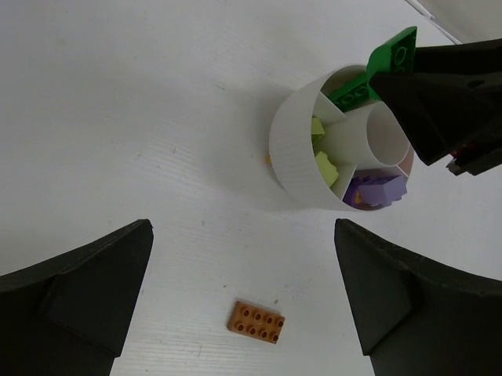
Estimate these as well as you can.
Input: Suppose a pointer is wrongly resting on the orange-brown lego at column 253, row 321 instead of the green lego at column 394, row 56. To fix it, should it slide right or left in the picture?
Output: right
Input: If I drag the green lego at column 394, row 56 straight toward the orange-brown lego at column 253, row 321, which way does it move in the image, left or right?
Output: left
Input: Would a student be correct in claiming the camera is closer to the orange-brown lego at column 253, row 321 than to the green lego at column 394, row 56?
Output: no
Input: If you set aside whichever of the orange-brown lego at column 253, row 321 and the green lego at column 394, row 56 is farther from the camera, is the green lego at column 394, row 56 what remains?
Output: yes
